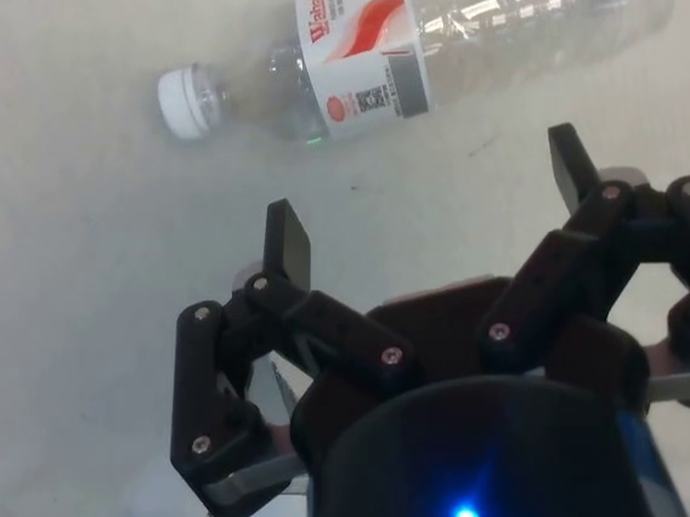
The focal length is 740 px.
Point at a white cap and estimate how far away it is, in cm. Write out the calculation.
Location: (181, 107)
Edges: (178, 70), (200, 137)
Size in pixels = sqrt((200 - 178)**2 + (137 - 70)**2) = 71 px
Actual size ~ 3.1 cm
Depth = focal length * actual size / size in pixels = 740 * 3.1 / 71 = 32.3 cm
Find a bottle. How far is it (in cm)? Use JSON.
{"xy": [366, 52], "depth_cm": 30.8}
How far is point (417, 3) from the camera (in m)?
0.31
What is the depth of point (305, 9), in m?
0.32
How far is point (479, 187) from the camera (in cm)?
43.1
